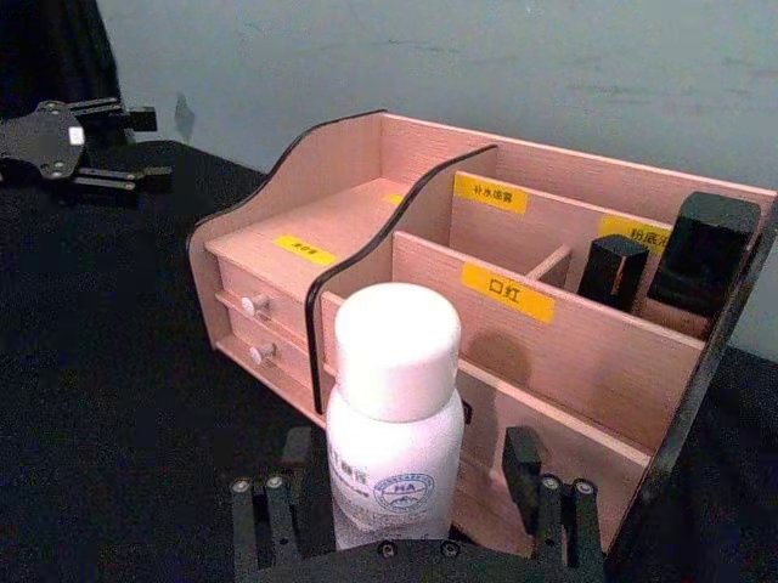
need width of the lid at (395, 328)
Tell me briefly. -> 33 millimeters wide.
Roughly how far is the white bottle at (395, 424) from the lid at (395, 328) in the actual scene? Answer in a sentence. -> My estimate is 28 millimeters.
